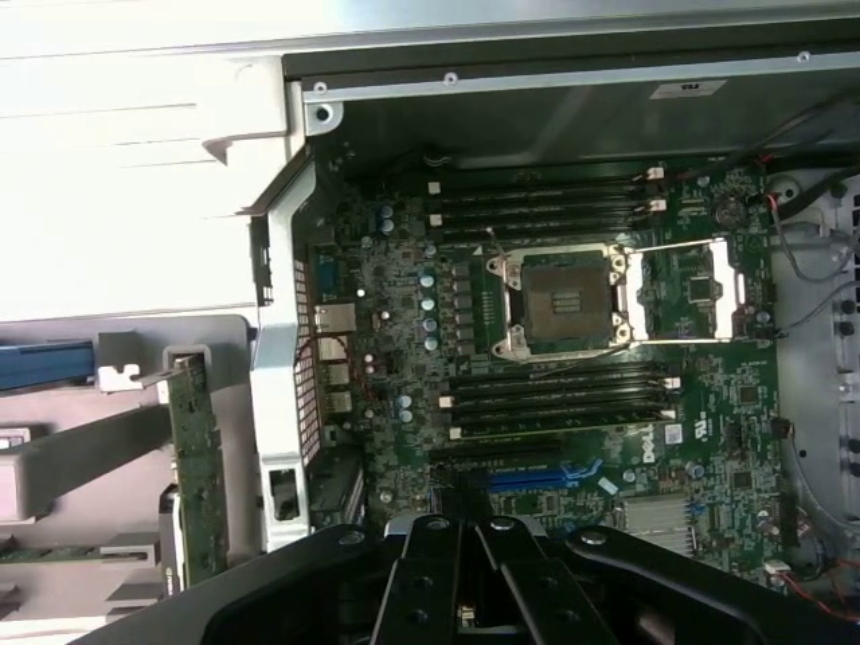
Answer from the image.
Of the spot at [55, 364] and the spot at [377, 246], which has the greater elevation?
The spot at [55, 364]
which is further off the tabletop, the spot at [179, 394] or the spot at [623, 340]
The spot at [179, 394]
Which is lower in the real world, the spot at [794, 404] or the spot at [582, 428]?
The spot at [794, 404]
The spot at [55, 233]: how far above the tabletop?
0.0 inches
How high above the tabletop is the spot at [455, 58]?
6.6 inches
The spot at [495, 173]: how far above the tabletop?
0.8 inches
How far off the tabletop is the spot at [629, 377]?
0.6 inches
